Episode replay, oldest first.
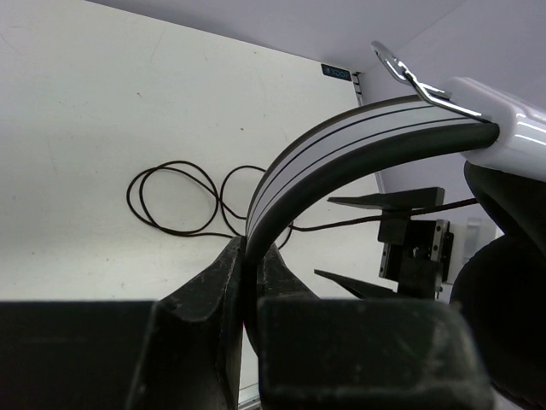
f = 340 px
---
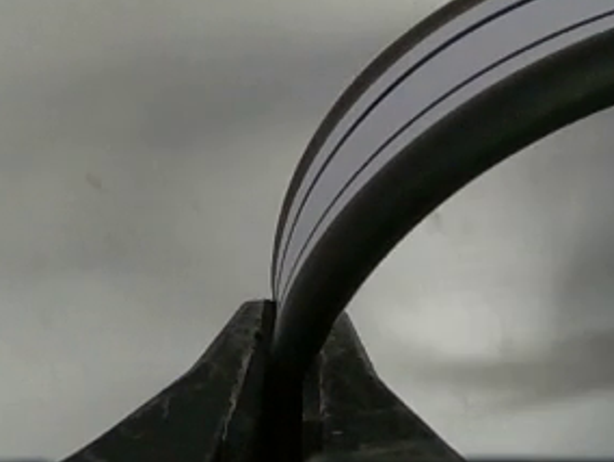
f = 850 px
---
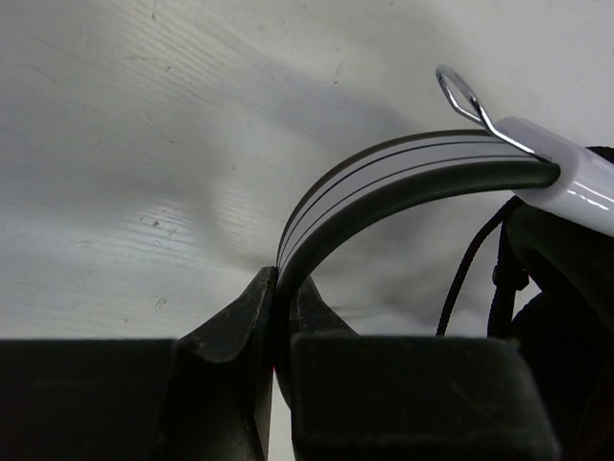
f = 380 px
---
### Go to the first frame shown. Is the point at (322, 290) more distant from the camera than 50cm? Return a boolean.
true

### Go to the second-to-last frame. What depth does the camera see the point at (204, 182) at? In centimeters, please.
I'd say 24cm.

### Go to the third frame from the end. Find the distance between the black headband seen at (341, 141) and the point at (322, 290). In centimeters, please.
My estimate is 65cm.

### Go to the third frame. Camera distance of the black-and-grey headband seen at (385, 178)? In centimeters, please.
Somewhere near 10cm.

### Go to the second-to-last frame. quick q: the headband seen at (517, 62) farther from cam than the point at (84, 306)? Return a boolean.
false

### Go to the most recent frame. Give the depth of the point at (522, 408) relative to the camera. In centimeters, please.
About 3cm from the camera.

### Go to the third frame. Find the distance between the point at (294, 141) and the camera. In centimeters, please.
About 20cm.

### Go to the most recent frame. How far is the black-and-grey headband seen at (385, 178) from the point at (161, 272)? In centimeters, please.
My estimate is 14cm.

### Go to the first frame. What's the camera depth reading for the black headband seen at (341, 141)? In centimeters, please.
Its depth is about 10cm.

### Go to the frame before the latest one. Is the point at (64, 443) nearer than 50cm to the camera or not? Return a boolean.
true

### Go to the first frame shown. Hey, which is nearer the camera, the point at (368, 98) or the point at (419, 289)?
The point at (419, 289) is nearer.

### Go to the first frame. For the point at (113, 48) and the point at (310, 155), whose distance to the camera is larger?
That would be the point at (113, 48).

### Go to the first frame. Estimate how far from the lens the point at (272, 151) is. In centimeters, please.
About 72cm from the camera.

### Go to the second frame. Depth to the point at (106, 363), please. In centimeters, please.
25cm from the camera.

